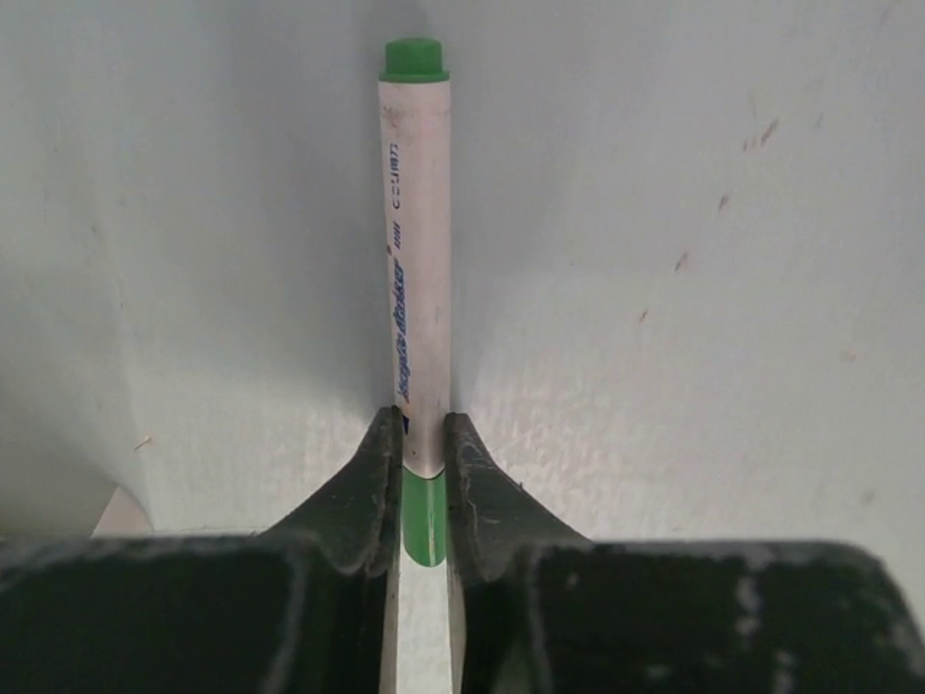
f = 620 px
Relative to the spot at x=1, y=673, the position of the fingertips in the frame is higher.
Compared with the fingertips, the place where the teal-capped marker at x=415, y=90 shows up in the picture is higher.
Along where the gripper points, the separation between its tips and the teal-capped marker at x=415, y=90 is 2.1 cm.
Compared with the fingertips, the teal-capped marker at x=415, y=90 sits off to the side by 0.2 cm to the left.
